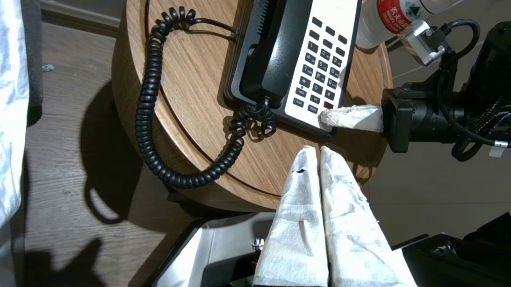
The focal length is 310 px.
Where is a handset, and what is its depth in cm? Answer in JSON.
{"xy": [274, 57], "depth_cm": 32.1}
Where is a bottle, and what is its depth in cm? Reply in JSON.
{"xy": [386, 14], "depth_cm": 42.2}
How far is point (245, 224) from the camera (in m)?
0.786
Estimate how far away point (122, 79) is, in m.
0.326
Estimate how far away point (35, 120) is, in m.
0.761
